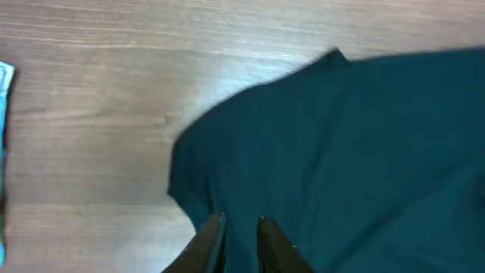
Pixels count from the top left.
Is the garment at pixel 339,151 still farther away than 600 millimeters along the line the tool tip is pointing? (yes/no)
No.
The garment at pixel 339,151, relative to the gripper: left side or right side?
Right.
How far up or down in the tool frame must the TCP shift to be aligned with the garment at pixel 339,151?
108 millimeters down.
